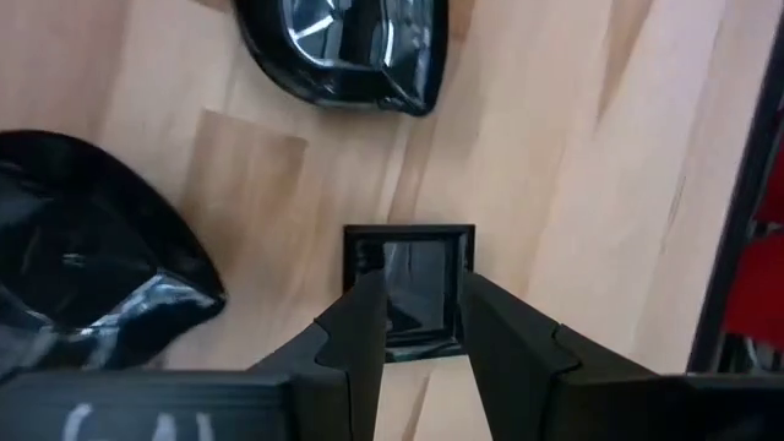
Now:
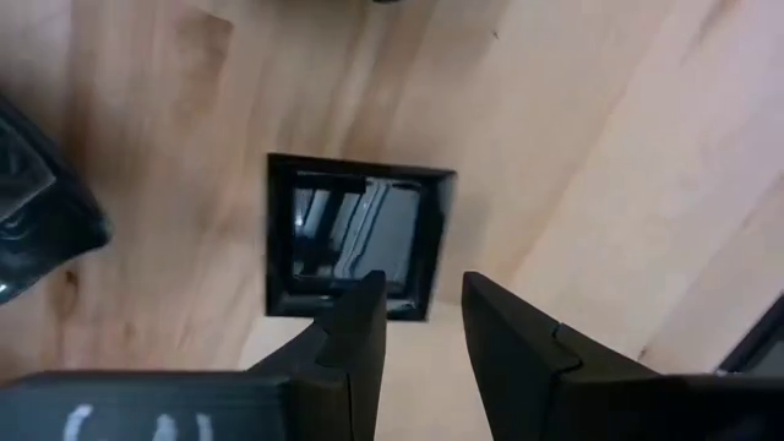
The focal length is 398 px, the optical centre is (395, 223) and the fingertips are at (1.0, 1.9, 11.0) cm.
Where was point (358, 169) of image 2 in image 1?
[403, 230]
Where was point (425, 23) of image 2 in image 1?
[434, 131]
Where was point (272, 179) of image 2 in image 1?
[346, 244]
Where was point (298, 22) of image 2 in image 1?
[353, 135]
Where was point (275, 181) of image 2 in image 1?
[343, 247]
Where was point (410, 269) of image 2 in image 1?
[448, 312]
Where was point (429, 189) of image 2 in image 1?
[455, 239]
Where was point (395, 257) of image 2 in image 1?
[436, 303]
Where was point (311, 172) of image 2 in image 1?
[370, 236]
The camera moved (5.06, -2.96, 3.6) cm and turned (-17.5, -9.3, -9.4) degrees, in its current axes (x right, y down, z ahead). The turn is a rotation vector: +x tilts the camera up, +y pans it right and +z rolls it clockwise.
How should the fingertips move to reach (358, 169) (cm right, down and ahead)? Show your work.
Same point in image 1: (403, 230)
Lens distortion: small
Without the rotation = (403, 230) rotated by (17.5, 9.3, 9.4) degrees = (479, 111)
Parallax in x = 479 - 358 = 121 px
Pixels from centre = 479 - 395 = 84 px
Depth = (focal length * move right - pixels from centre * move ahead) / parallax = (398 * 5.06 - 84 * 3.6) / 121 = (2013.88 - 302.4) / 121 = 1711.48 / 121 = 14.1 cm
Right of the camera = (x - centre x) * depth / focal length = (358 - 395) * 14.1 / 398 = -1.3 cm
Down from the camera = (y - centre y) * depth / focal length = (169 - 223) * 14.1 / 398 = -1.9 cm
From the fingertips = (right, down, depth) - fingertips = (-1.3, -1.9, 14.1) - (1.0, 1.9, 11.0) = (-2.3, -3.8, 3.1) cm
Would closing now pinch that exact spot? no
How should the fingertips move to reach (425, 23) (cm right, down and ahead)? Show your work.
Same point in image 1: (434, 131)
Lens distortion: small
Without the rotation = (434, 131) rotated by (17.5, 9.3, 9.4) degrees = (539, -2)
Parallax in x = 539 - 425 = 114 px
Pixels from centre = 539 - 395 = 144 px
Depth = (focal length * move right - pixels from centre * move ahead) / parallax = (398 * 5.06 - 144 * 3.6) / 114 = (2013.88 - 518.4) / 114 = 1495.48 / 114 = 13.1 cm
Right of the camera = (x - centre x) * depth / focal length = (425 - 395) * 13.1 / 398 = 1.0 cm
Down from the camera = (y - centre y) * depth / focal length = (23 - 223) * 13.1 / 398 = -6.6 cm
From the fingertips = (right, down, depth) - fingertips = (1.0, -6.6, 13.1) - (1.0, 1.9, 11.0) = (0.0, -8.5, 2.1) cm
Would closing now pinch that exact spot? no
